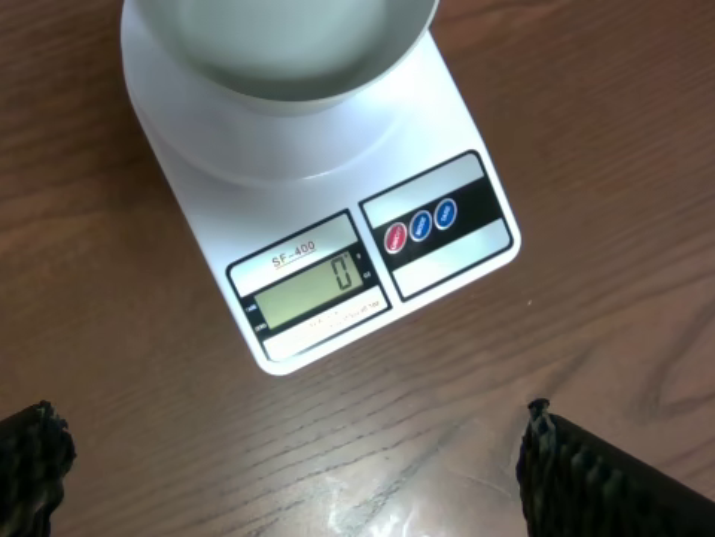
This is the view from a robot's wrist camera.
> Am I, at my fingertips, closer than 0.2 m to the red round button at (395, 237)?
Yes.
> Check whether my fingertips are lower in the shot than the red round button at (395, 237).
Yes.
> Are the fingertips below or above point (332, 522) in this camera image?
Above.
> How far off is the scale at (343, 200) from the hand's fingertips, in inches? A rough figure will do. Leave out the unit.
6
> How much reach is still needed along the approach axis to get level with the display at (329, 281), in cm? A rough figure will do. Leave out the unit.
14
